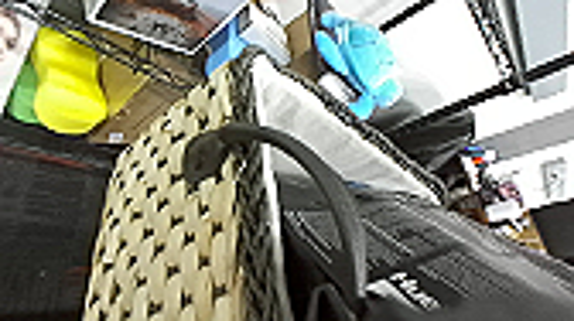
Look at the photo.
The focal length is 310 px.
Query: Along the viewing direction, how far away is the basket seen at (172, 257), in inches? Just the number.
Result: 6.6
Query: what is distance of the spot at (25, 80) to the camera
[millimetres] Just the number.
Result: 593
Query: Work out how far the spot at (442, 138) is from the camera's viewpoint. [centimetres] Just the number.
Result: 94.8
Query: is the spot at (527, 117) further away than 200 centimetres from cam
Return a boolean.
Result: False
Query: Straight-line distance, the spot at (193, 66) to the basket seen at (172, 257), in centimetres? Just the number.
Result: 46.7
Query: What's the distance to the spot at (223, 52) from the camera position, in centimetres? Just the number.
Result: 52.8
